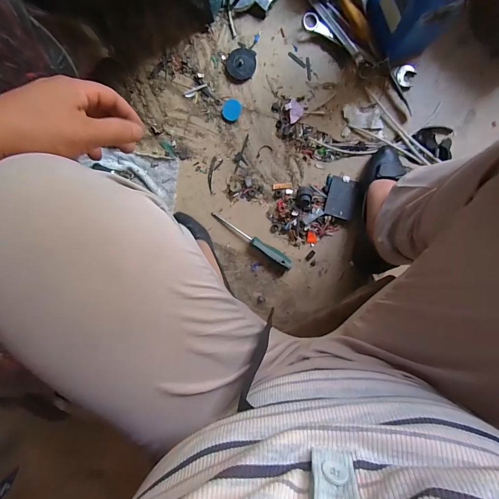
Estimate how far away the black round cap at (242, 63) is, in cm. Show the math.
Edges: (240, 47), (240, 82)
Real size across the view: about 6.9 cm
Apparent size = 82 - 47 = 35 px
Focal length: about 310 px
Depth = focal length * real size / apparent size = 310 * 6.9 / 35 = 61.1 cm
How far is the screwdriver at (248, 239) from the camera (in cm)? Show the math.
Edges: (212, 212), (291, 268)
Real size across the view: about 19.3 cm
Apparent size = sqrt((291 - 212)^2 + (268 - 212)^2) = 97 px
Depth = focal length * real size / apparent size = 310 * 19.3 / 97 = 61.7 cm
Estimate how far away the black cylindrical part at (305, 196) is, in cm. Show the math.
Edges: (304, 186), (304, 209)
Real size across the view: about 4.6 cm
Apparent size = 209 - 186 = 23 px
Depth = focal length * real size / apparent size = 310 * 4.6 / 23 = 62.0 cm
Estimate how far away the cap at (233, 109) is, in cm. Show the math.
Edges: (232, 98), (232, 122)
Real size across the view: about 4.8 cm
Apparent size = 122 - 98 = 24 px
Depth = focal length * real size / apparent size = 310 * 4.8 / 24 = 62.0 cm
